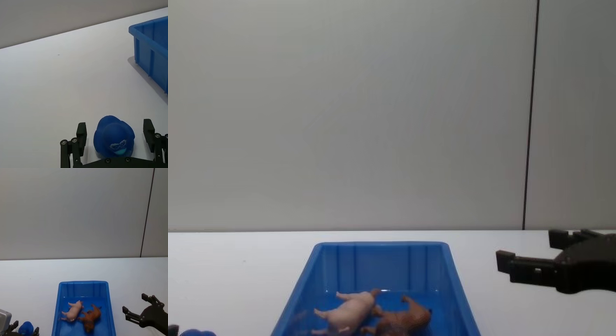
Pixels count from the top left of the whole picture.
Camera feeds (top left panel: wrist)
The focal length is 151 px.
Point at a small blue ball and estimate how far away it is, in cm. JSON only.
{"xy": [113, 136], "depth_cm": 13.8}
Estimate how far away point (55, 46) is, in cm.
38.1
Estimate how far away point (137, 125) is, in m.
0.195
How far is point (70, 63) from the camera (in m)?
0.316
